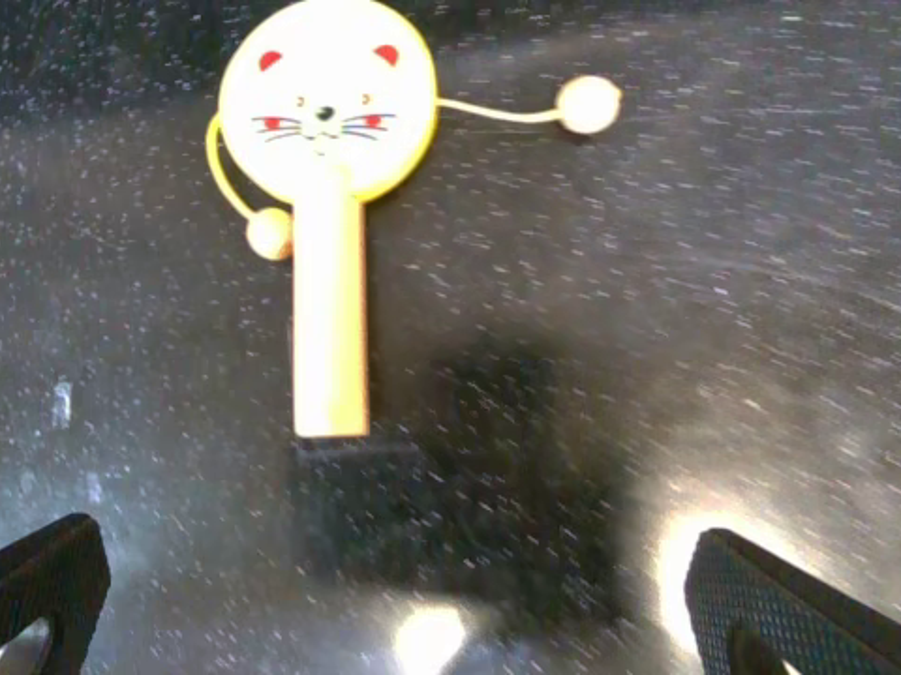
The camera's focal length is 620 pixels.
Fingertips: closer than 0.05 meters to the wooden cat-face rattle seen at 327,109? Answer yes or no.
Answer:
no
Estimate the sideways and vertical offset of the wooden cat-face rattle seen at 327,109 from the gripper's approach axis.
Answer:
0.016 meters to the left / 0.056 meters up
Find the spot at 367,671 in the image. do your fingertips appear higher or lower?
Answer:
higher
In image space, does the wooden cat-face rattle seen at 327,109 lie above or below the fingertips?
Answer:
above
